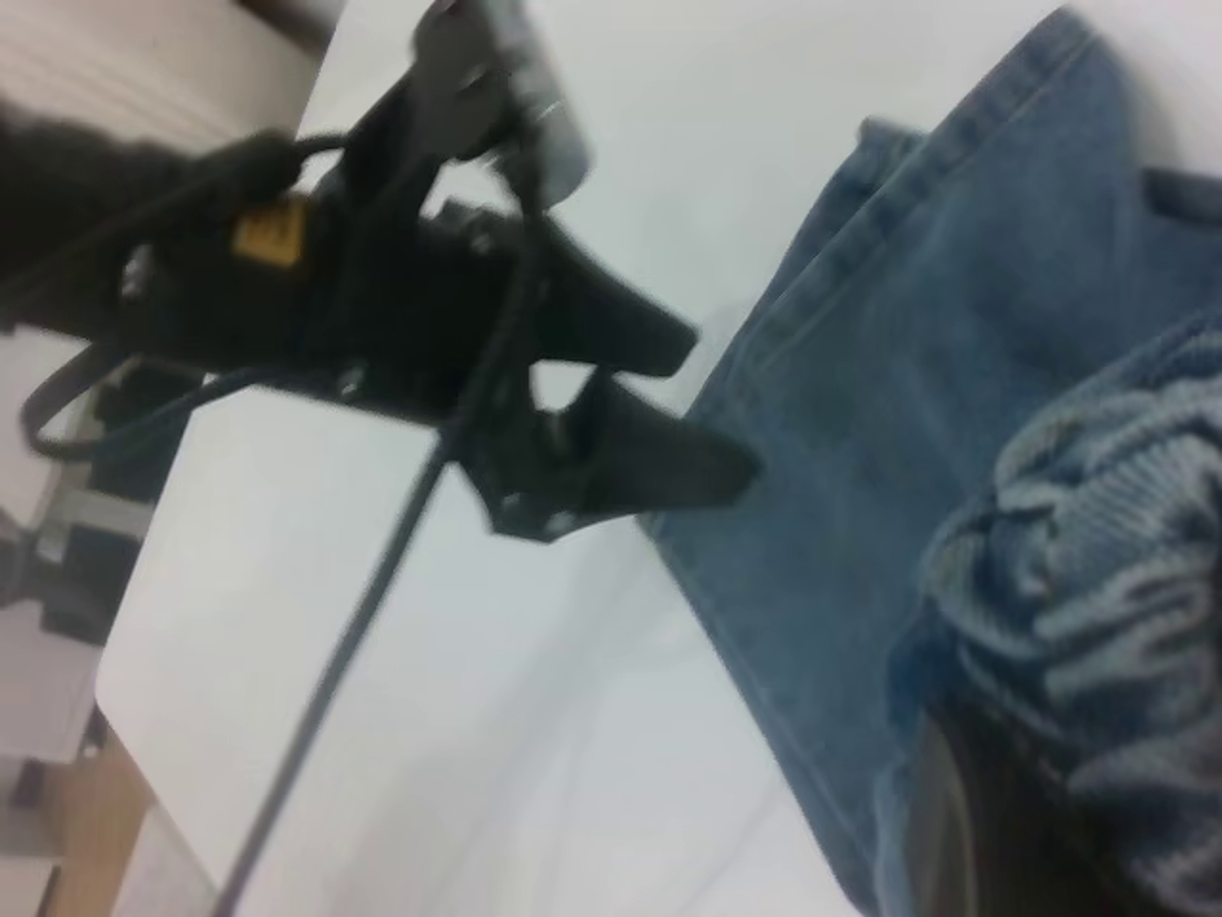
The distance between the camera and the yellow label at <270, 234> comes out to 30 cm.
